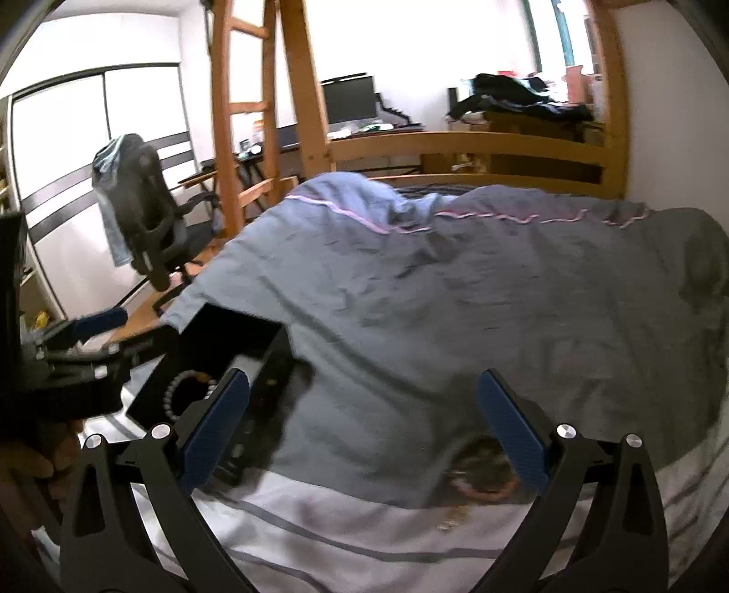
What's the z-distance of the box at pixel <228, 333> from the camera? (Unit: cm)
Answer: 32 centimeters
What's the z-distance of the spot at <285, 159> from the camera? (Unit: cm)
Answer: 192 centimeters
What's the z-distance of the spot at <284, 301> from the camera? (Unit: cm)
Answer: 38 centimeters
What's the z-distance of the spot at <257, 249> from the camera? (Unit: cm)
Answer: 46 centimeters
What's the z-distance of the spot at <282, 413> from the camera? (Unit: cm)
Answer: 26 centimeters
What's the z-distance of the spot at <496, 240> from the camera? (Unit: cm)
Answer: 45 centimeters
